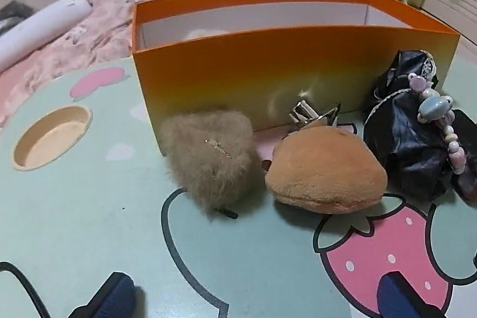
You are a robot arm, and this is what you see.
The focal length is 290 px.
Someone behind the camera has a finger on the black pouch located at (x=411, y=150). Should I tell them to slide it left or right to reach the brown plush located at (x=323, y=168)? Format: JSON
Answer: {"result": "left"}
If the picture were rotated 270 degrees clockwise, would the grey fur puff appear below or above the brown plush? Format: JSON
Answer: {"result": "below"}
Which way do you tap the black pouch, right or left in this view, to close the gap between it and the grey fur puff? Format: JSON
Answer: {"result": "left"}
